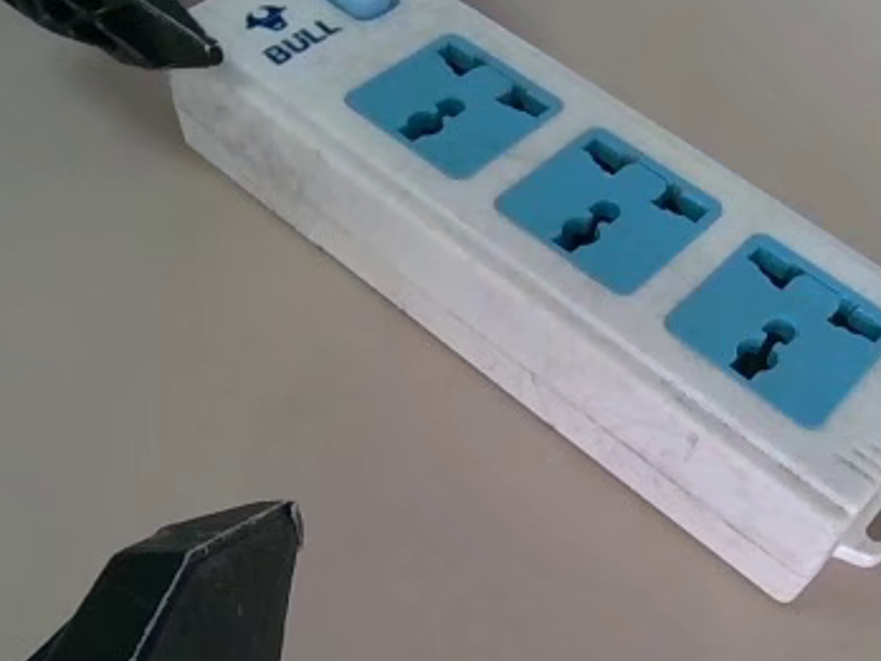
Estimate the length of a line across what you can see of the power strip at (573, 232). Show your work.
Actual span ≈ 6.7 cm
Opposite edges: (484, 370), (647, 120)
Span in pixels = sqrt((647 - 484)^2 + (370 - 120)^2) = 298 px
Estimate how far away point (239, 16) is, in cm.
22.5
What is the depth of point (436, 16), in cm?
23.6
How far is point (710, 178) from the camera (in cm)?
21.7
